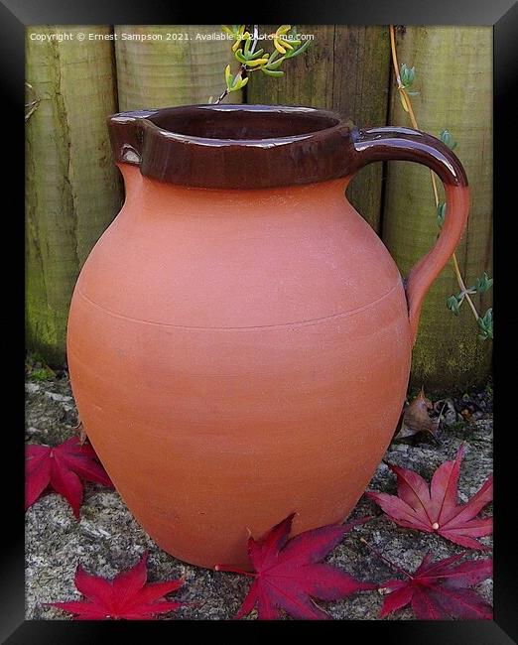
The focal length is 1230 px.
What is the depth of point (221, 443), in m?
0.648
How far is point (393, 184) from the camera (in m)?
0.867
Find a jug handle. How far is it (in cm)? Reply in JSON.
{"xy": [453, 192], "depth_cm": 69.2}
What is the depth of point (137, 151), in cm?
68.5
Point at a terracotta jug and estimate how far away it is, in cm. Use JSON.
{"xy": [246, 320], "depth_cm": 63.4}
